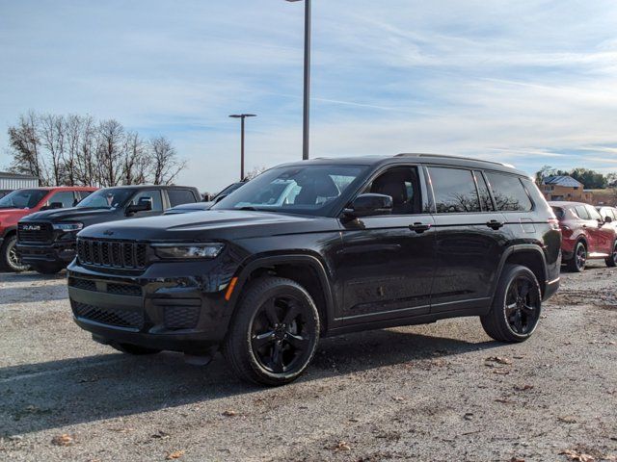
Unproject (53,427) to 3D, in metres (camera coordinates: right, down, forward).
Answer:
(-1.59, 1.23, 4.46)

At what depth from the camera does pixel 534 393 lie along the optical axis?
213 inches

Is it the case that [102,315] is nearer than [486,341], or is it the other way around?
[102,315]

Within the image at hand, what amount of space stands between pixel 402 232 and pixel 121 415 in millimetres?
2793

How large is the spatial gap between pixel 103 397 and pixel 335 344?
2750mm

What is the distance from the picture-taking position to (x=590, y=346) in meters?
7.29

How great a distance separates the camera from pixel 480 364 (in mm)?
6430

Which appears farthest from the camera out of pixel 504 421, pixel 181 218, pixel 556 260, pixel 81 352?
pixel 556 260

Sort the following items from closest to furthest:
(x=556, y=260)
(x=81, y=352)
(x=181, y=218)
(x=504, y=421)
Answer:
(x=504, y=421) < (x=181, y=218) < (x=81, y=352) < (x=556, y=260)

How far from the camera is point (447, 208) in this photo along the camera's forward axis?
678cm

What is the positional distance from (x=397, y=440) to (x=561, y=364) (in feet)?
9.05

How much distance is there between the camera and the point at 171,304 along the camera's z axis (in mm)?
5004

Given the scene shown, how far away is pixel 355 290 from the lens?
5816mm

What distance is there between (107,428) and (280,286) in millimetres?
1569

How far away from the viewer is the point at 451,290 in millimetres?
6672

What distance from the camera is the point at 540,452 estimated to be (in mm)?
4078

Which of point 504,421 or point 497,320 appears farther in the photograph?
point 497,320

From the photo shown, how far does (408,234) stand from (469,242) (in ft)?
2.87

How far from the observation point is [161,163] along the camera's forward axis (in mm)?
55188

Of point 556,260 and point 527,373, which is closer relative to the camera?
point 527,373

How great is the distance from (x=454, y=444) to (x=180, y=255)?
2240 millimetres

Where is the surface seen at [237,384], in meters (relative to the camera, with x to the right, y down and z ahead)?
(-0.55, 1.19, 5.53)

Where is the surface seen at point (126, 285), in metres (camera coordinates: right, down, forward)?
(-1.32, 0.39, 5.18)
